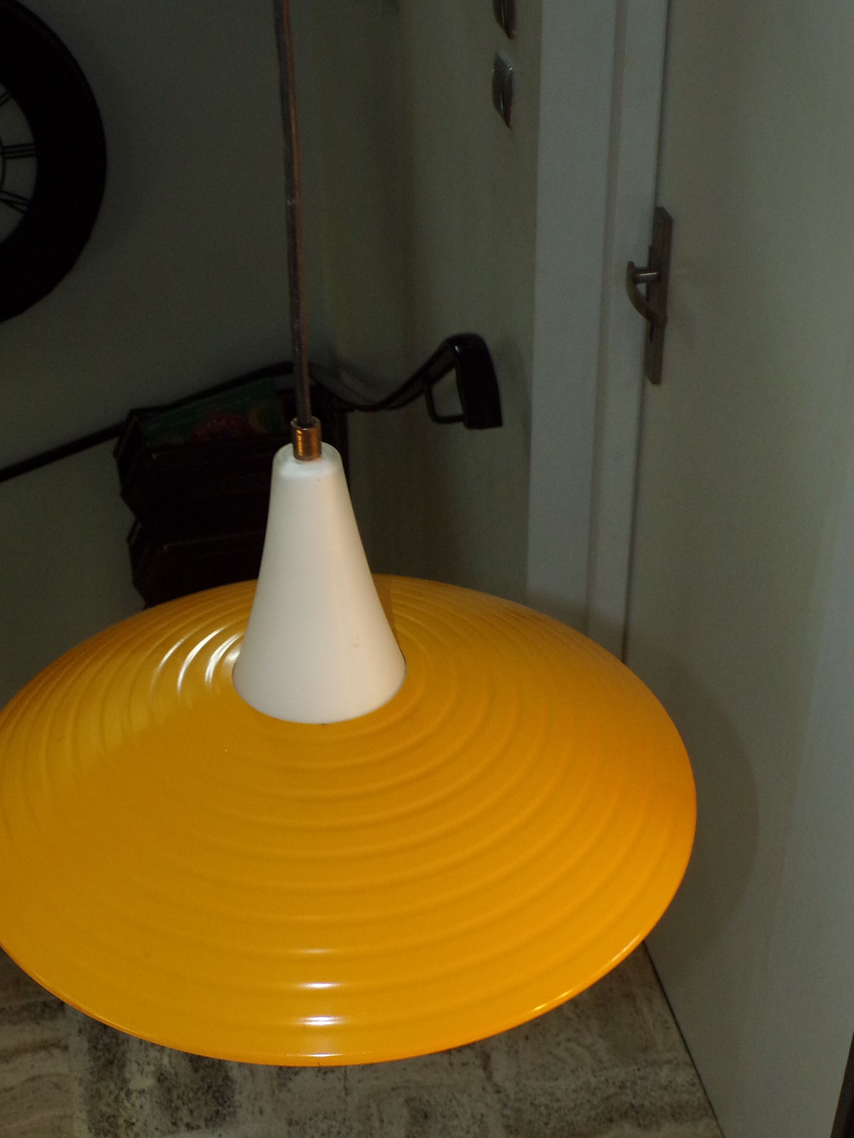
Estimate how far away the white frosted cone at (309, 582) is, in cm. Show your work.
Edges: (333, 446), (280, 720)
Real span ~ 13.1 cm
Span in the image = sqrt((333 - 280)**2 + (720 - 446)**2) = 279 px
Focal length ~ 1590 px
Depth = focal length * real span / span in the image = 1590 * 13.1 / 279 = 74.7 cm
